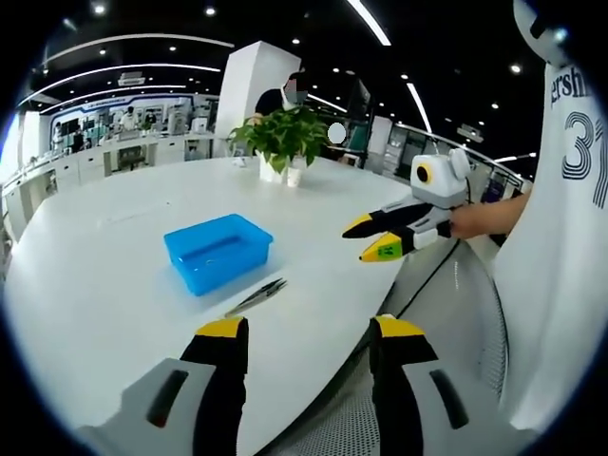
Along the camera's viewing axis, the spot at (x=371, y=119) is 65.4 inches out.
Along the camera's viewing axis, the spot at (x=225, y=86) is 103.7 inches out.
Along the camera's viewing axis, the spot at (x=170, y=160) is 83.5 inches out.
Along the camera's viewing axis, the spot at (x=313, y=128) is 27.5 inches out.
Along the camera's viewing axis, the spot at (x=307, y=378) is 7.3 inches out.
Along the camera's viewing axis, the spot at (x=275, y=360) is 7.9 inches out.
